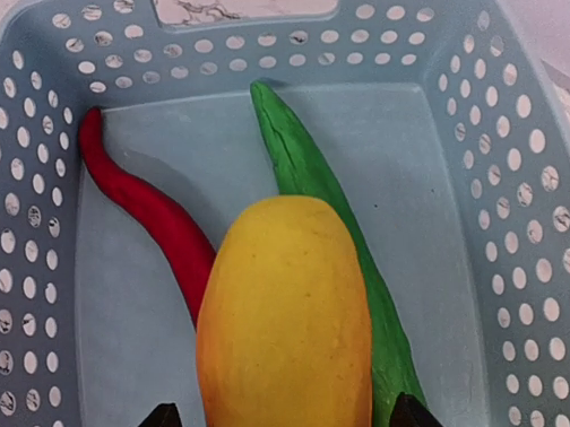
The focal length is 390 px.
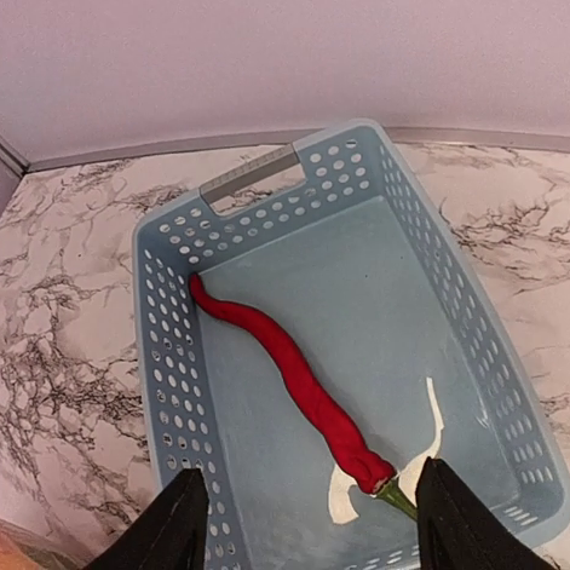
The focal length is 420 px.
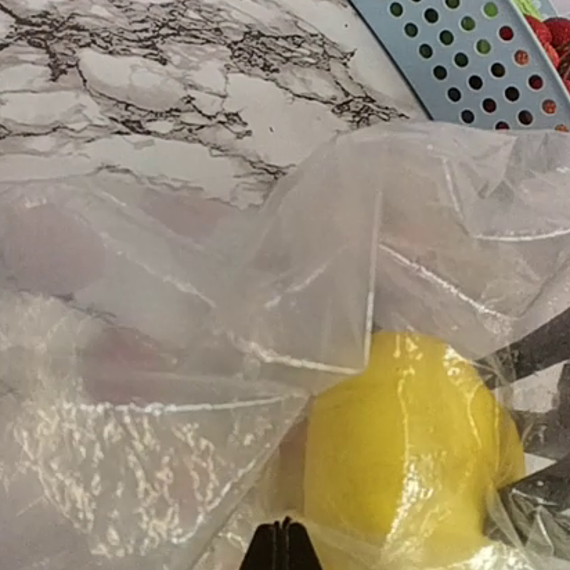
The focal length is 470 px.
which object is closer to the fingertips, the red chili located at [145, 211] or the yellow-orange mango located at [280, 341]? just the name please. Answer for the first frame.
The yellow-orange mango
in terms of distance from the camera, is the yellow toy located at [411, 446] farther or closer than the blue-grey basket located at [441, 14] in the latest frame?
Closer
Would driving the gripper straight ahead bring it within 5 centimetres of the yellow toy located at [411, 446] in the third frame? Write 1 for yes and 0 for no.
1
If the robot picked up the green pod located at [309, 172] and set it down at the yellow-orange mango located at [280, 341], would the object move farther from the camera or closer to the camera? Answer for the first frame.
Closer
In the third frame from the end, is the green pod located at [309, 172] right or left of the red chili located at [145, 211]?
Right
